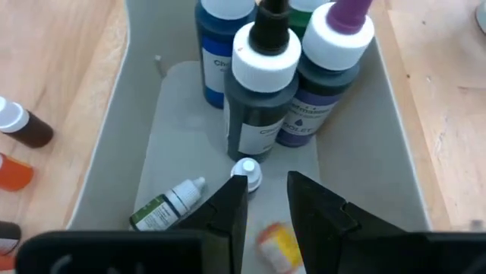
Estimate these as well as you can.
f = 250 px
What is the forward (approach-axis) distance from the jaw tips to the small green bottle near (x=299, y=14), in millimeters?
42 mm
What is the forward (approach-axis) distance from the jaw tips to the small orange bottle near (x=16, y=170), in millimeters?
37 mm
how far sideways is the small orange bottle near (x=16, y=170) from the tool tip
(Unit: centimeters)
left 15 cm
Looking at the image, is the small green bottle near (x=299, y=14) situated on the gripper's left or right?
right
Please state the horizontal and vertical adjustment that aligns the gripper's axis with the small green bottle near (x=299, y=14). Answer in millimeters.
right 17 mm and up 70 mm
